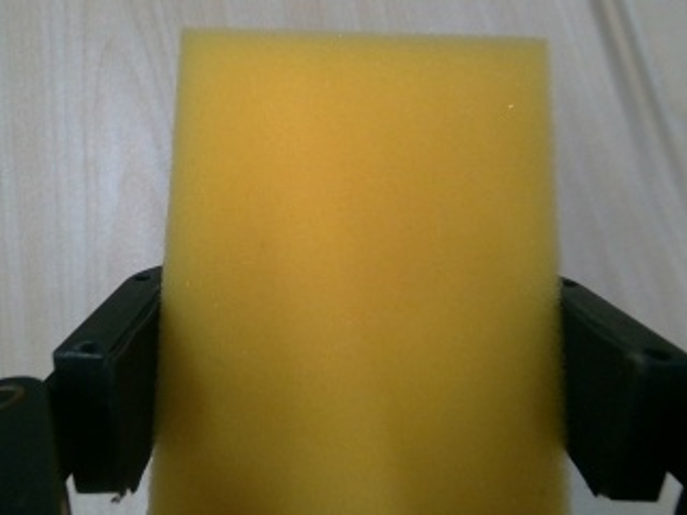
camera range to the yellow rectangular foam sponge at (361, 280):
0.075 m.
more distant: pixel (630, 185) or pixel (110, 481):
Pixel (630, 185).
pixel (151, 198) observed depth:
0.137 m.
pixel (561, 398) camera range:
0.080 m.
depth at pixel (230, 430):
0.073 m.
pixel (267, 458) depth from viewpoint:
0.073 m.
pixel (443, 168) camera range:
0.078 m.
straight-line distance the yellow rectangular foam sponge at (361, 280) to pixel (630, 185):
0.111 m.
